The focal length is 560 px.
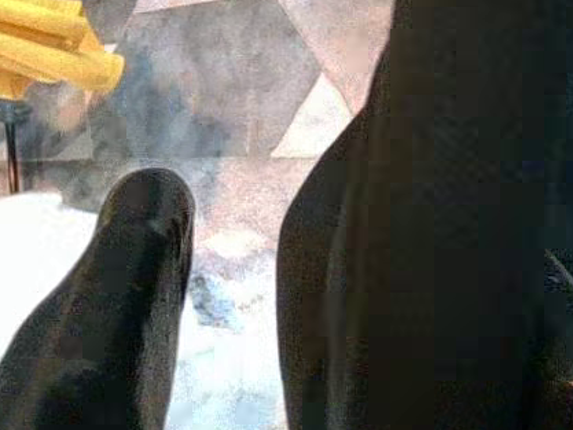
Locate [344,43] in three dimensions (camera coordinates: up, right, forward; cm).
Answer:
(28.4, 9.4, 91.1)

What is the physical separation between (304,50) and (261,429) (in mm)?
646

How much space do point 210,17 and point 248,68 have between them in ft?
0.450

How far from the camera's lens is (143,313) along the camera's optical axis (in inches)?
2.57

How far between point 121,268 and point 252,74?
94.8 cm

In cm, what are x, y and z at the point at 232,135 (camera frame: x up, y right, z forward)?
(14.3, -9.7, 99.3)

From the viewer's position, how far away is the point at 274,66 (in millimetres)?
962

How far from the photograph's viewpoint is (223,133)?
3.288ft

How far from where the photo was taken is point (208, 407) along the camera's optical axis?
100.6cm

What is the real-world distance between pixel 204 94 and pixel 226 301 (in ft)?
1.251

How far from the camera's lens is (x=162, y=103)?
3.496 ft

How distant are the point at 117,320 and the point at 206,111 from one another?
98.6cm

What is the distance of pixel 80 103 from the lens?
1.163 metres

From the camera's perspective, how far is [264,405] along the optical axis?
37.70 inches

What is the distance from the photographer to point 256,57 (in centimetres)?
97.8

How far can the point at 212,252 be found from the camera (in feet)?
3.299

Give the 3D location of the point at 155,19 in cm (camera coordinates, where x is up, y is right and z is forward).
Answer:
(39.0, -26.2, 108.5)
